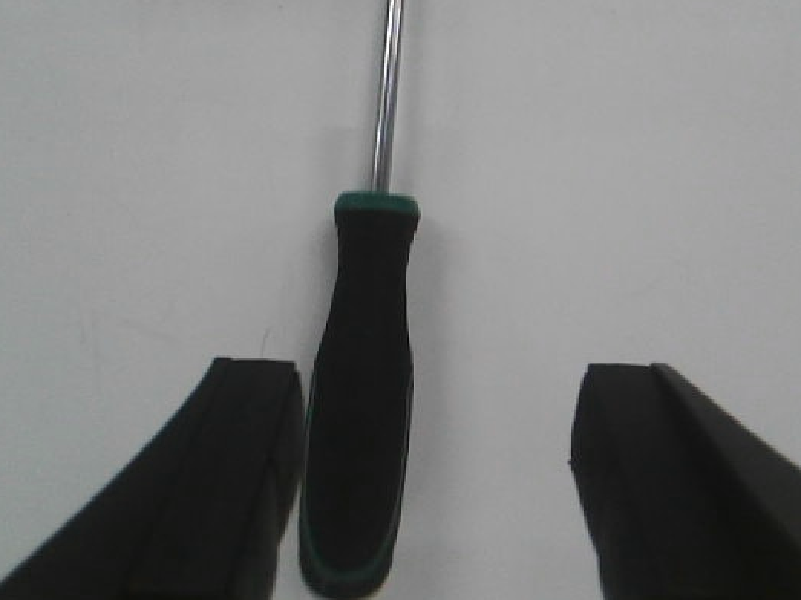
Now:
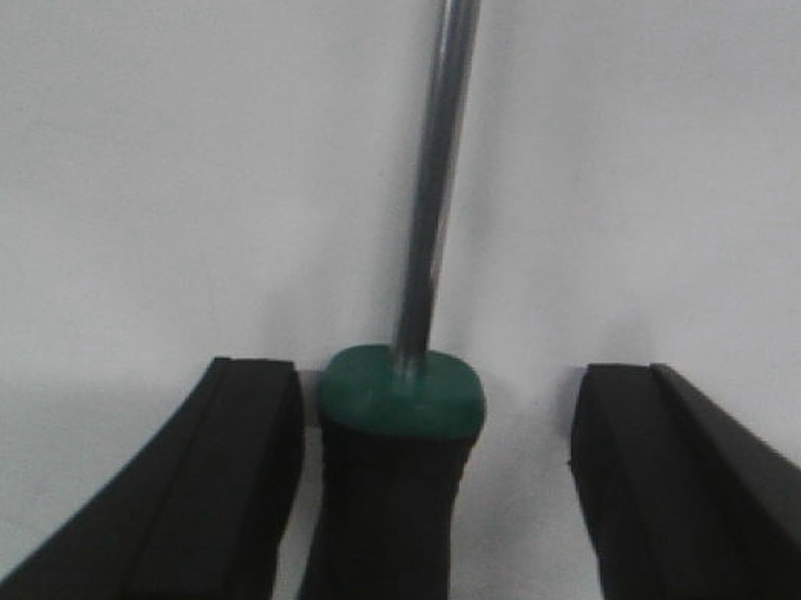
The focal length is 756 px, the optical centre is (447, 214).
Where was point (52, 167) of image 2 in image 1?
[183, 111]
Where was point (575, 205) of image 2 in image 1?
[446, 109]
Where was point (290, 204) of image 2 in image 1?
[305, 120]
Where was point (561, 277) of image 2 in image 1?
[443, 146]
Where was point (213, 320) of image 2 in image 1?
[266, 185]
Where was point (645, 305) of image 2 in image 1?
[487, 156]
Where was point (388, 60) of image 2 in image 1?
[350, 47]
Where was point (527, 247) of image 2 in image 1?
[425, 132]
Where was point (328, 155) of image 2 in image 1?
[323, 94]
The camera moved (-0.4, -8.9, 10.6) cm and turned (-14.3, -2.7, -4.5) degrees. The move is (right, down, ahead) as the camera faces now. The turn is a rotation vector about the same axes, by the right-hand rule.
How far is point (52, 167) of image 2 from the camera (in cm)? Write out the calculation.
Match in image 1: (183, 111)
Lens distortion: small
Without the rotation = (183, 111) rotated by (14.3, 2.7, 4.5) degrees = (222, -110)
Disparity in y = -110 - 167 = -277 px
Pixels from centre = -110 - 214 = -324 px
Depth = (focal length * move down - pixels from centre * move ahead) / disparity = (756 * (-8.9) - (-324) * 10.6) / (-277) = (-6728.4 - (-3434.4)) / (-277) = -3294 / (-277) = 11.9 cm
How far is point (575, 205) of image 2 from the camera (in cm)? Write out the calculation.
Match in image 1: (446, 109)
Lens distortion: small
Without the rotation = (446, 109) rotated by (14.3, 2.7, 4.5) degrees = (500, -93)
Disparity in y = -93 - 205 = -298 px
Pixels from centre = -93 - 214 = -307 px
Depth = (focal length * move down - pixels from centre * move ahead) / disparity = (756 * (-8.9) - (-307) * 10.6) / (-298) = (-6728.4 - (-3254.2)) / (-298) = -3474.2 / (-298) = 11.7 cm
